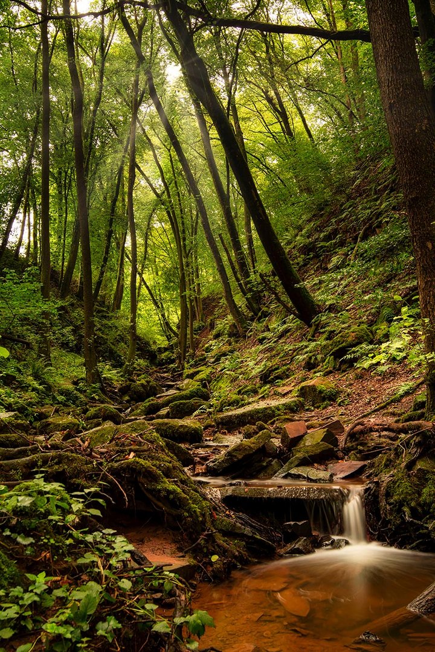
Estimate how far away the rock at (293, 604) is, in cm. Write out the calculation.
Endpoints: (278, 591), (307, 615)
Actual size ≈ 32.1 cm
Apparent size = √((307 - 278)² + (615 - 591)²) = 38 px
Focal length ≈ 410 px
Distance from the camera = focal length · actual size / apparent size = 410 · 32.1 / 38 = 346.3 cm
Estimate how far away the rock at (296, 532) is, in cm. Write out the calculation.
Endpoints: (282, 533), (311, 527)
Actual size ≈ 34.2 cm
Apparent size = √((311 - 282)² + (533 - 527)²) = 30 px
Distance from the camera = focal length · actual size / apparent size = 410 · 34.2 / 30 = 467.4 cm
